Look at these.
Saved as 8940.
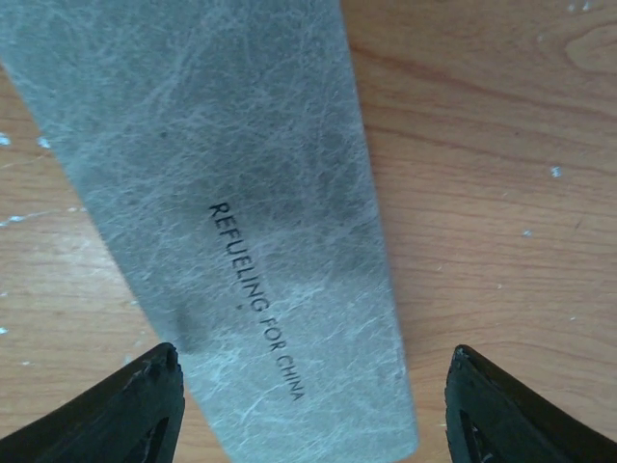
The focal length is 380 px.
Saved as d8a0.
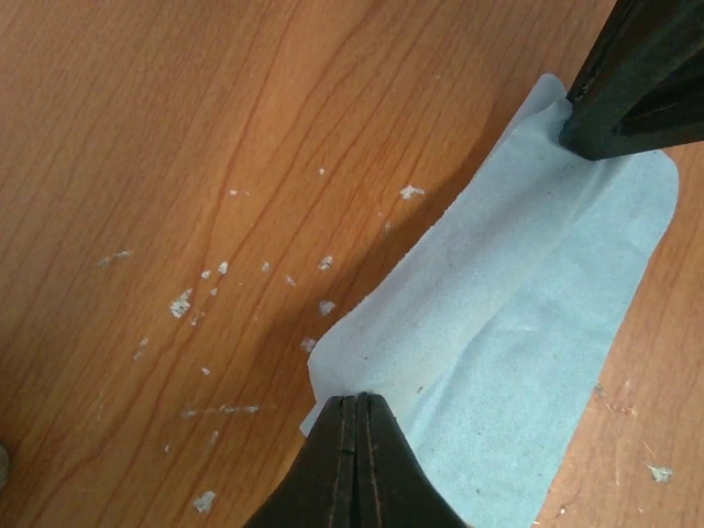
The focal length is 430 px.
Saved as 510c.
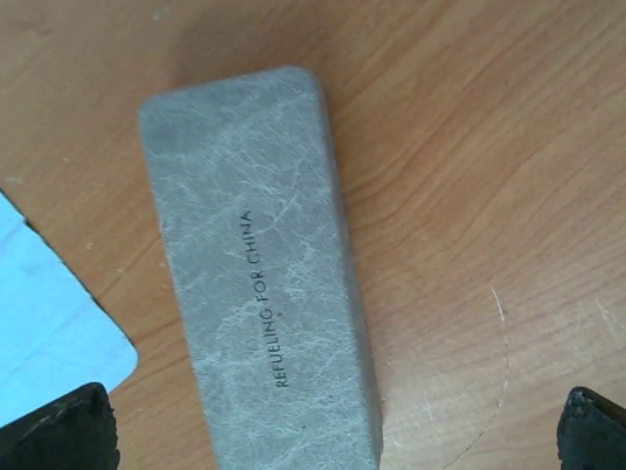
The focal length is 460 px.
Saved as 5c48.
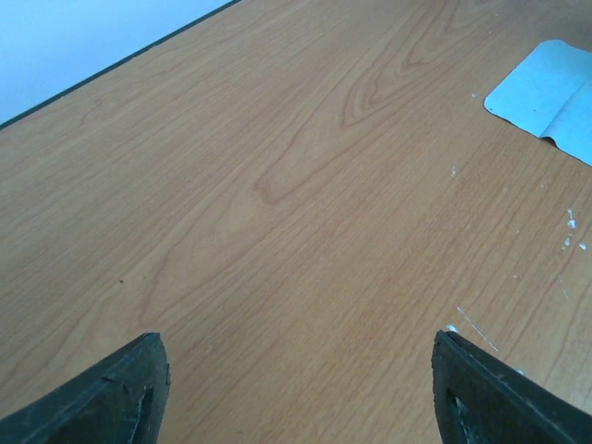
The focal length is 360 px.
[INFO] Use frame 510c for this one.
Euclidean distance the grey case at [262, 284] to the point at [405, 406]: 9.0 centimetres
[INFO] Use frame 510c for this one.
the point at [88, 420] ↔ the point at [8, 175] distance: 17.5 centimetres
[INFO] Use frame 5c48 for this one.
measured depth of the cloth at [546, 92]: 30.2 centimetres
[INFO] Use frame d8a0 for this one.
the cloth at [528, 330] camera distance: 13.0 centimetres
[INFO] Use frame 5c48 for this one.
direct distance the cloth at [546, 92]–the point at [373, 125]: 15.7 centimetres
